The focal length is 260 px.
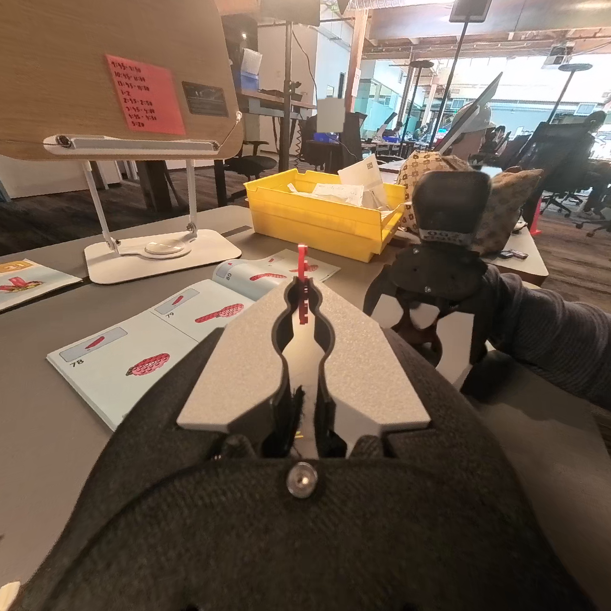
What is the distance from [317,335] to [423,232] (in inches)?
6.21

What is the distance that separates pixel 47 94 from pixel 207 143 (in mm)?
174

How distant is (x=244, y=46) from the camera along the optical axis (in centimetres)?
491.4

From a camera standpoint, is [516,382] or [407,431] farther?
[516,382]

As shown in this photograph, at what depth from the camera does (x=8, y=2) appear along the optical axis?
0.827 ft

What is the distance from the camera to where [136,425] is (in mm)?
63

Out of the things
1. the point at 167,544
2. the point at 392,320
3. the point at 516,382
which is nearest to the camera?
the point at 167,544

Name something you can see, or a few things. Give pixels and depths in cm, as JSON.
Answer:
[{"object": "thin red plate", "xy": [301, 264], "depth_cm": 13.8}]

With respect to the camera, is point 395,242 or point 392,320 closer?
point 392,320

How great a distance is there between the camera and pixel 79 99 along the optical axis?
299 millimetres

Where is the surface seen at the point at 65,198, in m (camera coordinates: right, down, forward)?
(-2.692, -1.204, 2.874)

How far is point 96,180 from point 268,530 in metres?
4.467

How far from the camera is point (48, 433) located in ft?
0.617

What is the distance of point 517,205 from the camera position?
512 mm

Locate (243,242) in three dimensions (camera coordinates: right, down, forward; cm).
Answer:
(-12.5, -12.8, 52.1)

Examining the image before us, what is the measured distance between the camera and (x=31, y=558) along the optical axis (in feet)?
0.446

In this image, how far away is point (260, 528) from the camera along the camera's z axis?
0.144 ft

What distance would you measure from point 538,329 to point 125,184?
14.957 feet
